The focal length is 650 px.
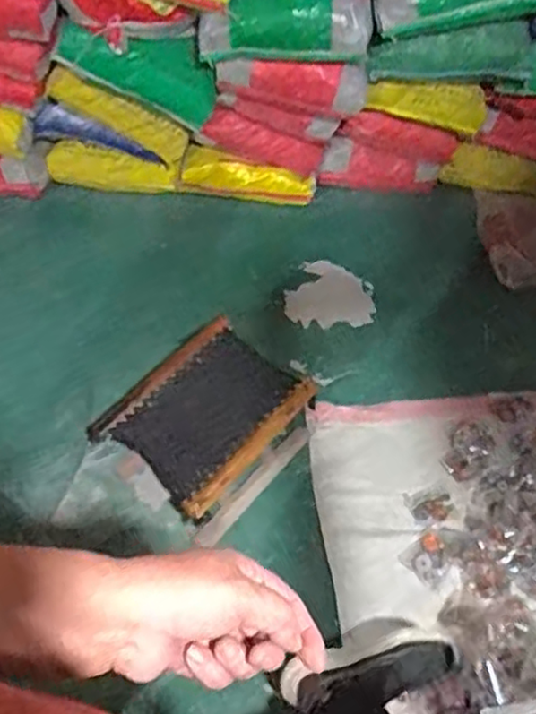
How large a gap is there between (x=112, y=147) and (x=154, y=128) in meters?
0.15

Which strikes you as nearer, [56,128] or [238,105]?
[238,105]

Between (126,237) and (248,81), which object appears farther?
(126,237)

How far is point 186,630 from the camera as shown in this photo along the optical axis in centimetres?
36.9

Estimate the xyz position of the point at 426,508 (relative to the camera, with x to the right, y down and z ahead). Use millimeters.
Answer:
(332, 318, 1371)

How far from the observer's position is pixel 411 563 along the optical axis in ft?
4.34

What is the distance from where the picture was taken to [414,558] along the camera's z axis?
1324 mm

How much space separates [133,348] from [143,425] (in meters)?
0.44

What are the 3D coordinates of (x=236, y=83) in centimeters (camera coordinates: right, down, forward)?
(-7.2, -62.3, 148.2)

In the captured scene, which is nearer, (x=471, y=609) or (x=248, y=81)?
(x=471, y=609)

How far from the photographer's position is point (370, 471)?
4.654 feet

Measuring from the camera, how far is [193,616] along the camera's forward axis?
0.37 metres

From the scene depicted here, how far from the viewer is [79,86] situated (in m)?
1.53

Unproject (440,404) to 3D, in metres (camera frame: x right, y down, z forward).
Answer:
(0.405, 0.111, 1.528)

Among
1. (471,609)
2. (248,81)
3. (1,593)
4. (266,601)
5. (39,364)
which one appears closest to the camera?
(1,593)

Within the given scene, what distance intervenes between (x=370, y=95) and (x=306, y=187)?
0.36 meters

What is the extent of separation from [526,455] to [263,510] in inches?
22.87

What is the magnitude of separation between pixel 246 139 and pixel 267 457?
839mm

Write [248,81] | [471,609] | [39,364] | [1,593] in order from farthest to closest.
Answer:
[39,364] → [248,81] → [471,609] → [1,593]

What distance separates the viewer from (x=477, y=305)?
69.37 inches

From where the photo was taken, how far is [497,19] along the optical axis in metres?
1.33

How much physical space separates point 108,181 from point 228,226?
35.8 cm

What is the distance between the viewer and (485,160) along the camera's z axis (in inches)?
70.47
